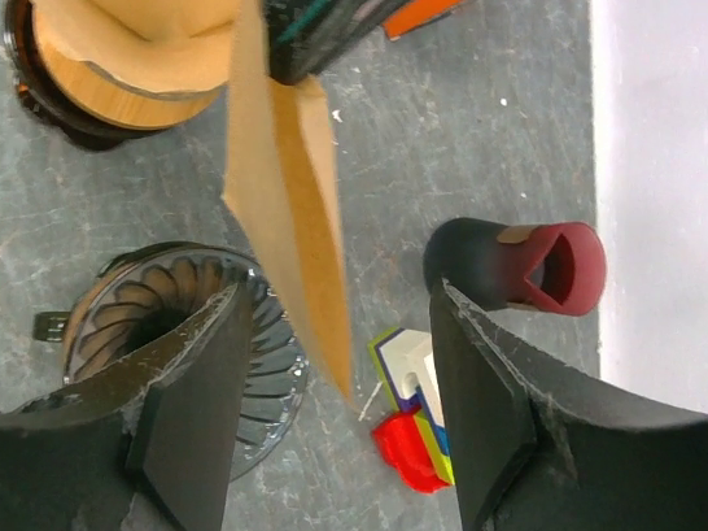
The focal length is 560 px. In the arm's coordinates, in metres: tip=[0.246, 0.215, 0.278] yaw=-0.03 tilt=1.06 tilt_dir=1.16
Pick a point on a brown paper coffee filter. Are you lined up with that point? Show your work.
Brown paper coffee filter: at (282, 173)
Going straight down, the gripper lands at: (326, 294)
Error right in the picture ≈ -0.012 m
Error up in the picture ≈ 0.034 m
Picture right, in the arm's axes = (cos(yaw), sin(yaw)) = (cos(-0.03), sin(-0.03)) = (1.000, -0.030)
Picture up, in the arm's axes = (-sin(yaw), cos(yaw)) = (0.030, 1.000)
Move = error right * picture right + error up * picture up = -0.012 * (1.000, -0.030) + 0.034 * (0.030, 1.000) = (-0.011, 0.034) m
Goal = tip + move = (0.246, 0.215) + (-0.011, 0.034) = (0.235, 0.249) m
Length of the move = sqrt((-0.011)^2 + 0.034^2) = 0.036 m
Lined up (within 0.02 m)? 0.036 >= 0.02, so no
